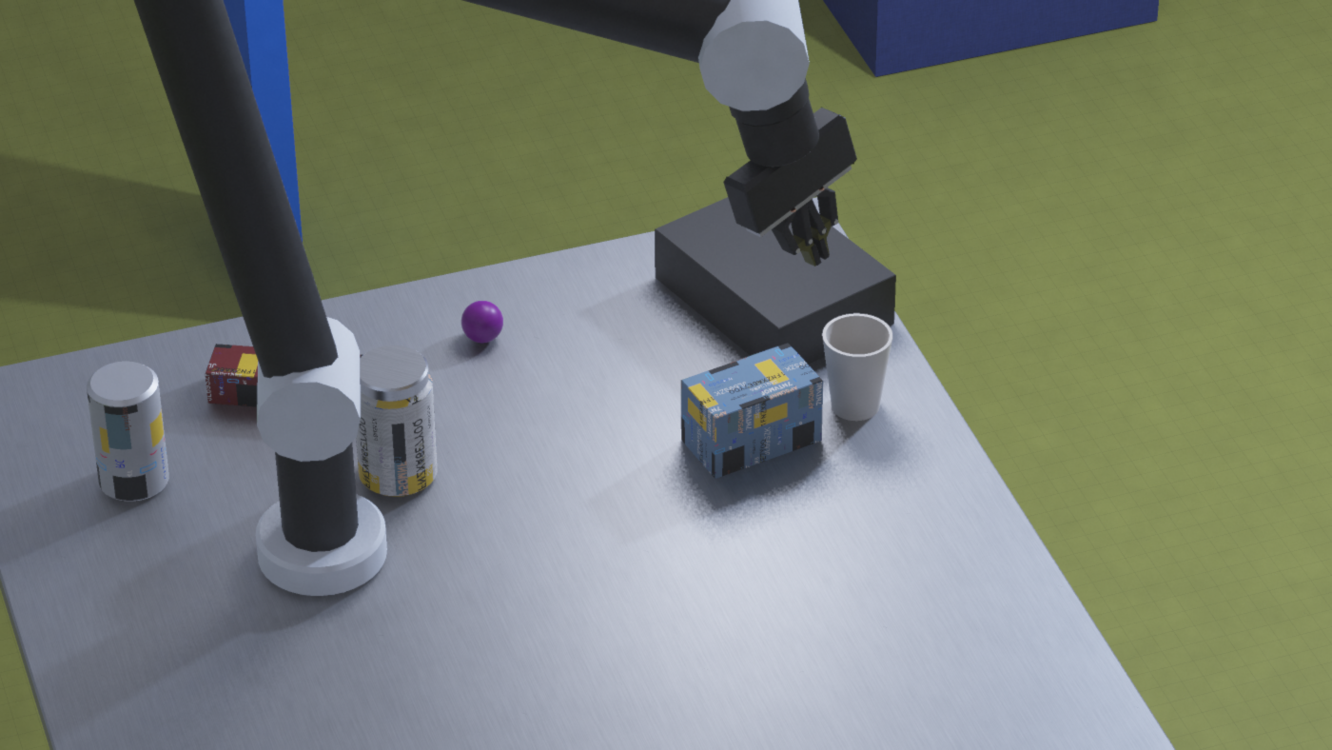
- camera-to-cup located at (856, 364) distance: 11.9 ft
- the ball located at (481, 322) camera range: 12.3 ft
- the jar located at (396, 422) range from camera: 11.6 ft
- camera depth of the surface at (1325, 542): 15.8 ft
